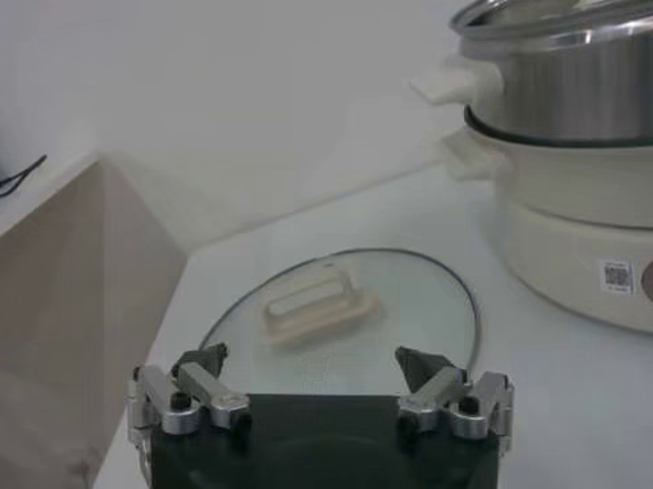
Prompt: What's the depth to the spot at (269, 278)? No need to be exact. Spell it out.
Response: fifty-five centimetres

Prompt: I'd like the distance from the camera to the spot at (552, 448). No need to be exact. Spell it out.
Response: twenty-eight centimetres

Prompt: What's the additional depth of the spot at (20, 266) compared with the spot at (648, 335)? No need to be exact. Spell it out.
Response: thirty-nine centimetres

Prompt: Hey, which is nearer the camera, the spot at (241, 429) or the spot at (499, 109)?
Response: the spot at (241, 429)

Prompt: Based on this photo, what's the distance between the spot at (20, 266) and the spot at (269, 278)? No need to be exact. Spell it out.
Response: forty-eight centimetres

Prompt: Estimate the camera's range to the spot at (370, 61). No need to be exact. Spell it out.
Response: sixty centimetres

Prompt: How far does the spot at (370, 61) sit from the spot at (241, 429)? No need to be exact. Spell it out.
Response: fifty-six centimetres

